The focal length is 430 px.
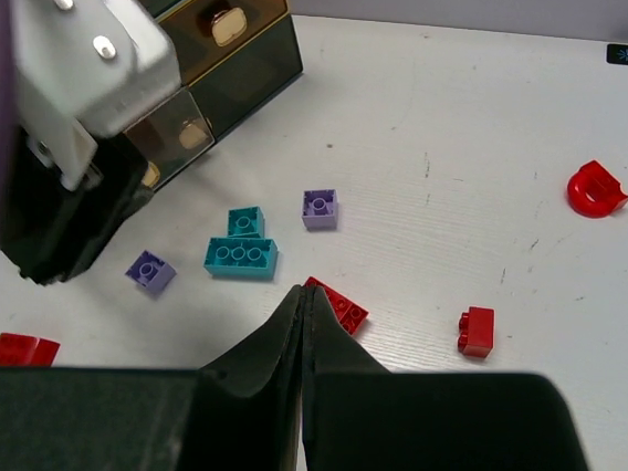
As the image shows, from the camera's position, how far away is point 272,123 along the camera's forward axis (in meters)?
0.519

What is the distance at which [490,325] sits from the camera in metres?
0.329

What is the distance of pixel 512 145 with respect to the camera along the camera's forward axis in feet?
1.467

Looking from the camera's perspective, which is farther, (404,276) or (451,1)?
(451,1)

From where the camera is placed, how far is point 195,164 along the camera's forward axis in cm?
50.7

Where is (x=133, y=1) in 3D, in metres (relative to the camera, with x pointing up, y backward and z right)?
(0.076, -0.145, -0.059)

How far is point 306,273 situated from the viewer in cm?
41.4

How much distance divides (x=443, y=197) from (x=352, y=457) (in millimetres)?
423

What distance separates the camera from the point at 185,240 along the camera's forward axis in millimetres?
456

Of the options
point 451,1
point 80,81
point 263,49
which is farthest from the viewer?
point 451,1

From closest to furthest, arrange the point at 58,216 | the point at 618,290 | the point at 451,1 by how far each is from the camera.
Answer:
the point at 58,216, the point at 618,290, the point at 451,1

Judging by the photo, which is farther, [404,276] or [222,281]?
[222,281]

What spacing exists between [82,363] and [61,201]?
28.5cm

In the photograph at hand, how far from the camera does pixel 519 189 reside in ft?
1.377

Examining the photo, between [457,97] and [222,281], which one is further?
[457,97]

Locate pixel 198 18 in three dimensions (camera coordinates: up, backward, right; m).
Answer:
(0.201, -0.408, -0.107)

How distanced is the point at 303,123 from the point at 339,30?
166 millimetres

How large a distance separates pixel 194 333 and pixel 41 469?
391 mm

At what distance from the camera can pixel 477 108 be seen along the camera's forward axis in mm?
478

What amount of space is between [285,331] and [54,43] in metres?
0.116

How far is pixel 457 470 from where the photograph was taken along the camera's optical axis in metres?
0.029

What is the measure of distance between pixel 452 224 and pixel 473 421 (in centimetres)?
40.1

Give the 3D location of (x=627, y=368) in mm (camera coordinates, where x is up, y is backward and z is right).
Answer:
(-104, -324, 245)
